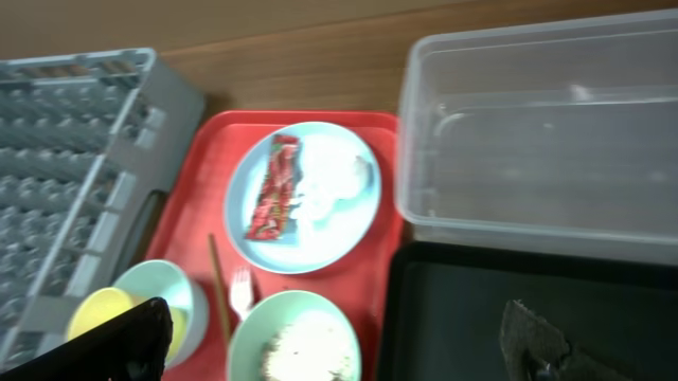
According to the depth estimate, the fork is 366 millimeters from the camera.
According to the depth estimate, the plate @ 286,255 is 377 millimeters from the camera.
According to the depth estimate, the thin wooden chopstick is 388 millimeters from the camera.
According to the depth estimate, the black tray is 280 millimeters from the camera.
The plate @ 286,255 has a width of 184 millimeters.
